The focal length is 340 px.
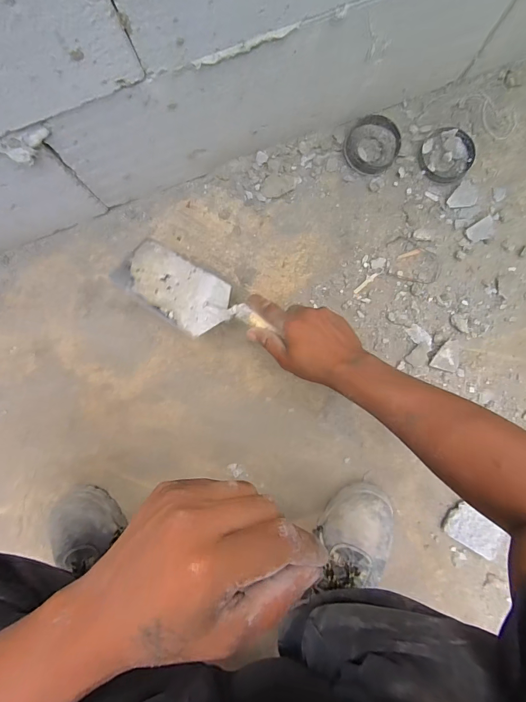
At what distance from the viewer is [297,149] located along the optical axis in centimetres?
55.3

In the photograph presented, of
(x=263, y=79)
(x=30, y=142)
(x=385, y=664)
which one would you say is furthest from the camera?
(x=263, y=79)

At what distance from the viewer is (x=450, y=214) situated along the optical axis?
0.559 metres

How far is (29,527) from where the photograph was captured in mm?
567

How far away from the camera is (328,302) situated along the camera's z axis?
22.06 inches

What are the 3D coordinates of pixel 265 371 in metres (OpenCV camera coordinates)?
(0.005, 0.033, 0.556)

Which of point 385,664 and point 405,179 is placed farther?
point 405,179

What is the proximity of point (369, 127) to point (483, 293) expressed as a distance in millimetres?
327

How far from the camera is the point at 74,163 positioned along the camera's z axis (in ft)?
1.441

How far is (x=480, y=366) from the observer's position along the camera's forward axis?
55.4 cm

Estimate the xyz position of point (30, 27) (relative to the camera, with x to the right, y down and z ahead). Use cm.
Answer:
(-18.6, -25.9, 27.5)

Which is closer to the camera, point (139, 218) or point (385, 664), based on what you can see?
point (385, 664)

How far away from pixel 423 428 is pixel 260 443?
0.303 m

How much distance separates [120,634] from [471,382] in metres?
0.567

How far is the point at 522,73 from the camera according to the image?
57.1 cm

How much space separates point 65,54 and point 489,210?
1.977 feet

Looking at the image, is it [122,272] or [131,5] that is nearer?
[131,5]

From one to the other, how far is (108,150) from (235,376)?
35.3 centimetres

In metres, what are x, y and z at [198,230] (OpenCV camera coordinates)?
(-0.108, -0.201, 0.573)

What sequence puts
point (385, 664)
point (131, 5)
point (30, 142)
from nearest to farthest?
point (385, 664) → point (131, 5) → point (30, 142)

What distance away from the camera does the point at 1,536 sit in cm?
56.7

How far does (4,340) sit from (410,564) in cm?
75.5

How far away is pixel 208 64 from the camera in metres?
0.366
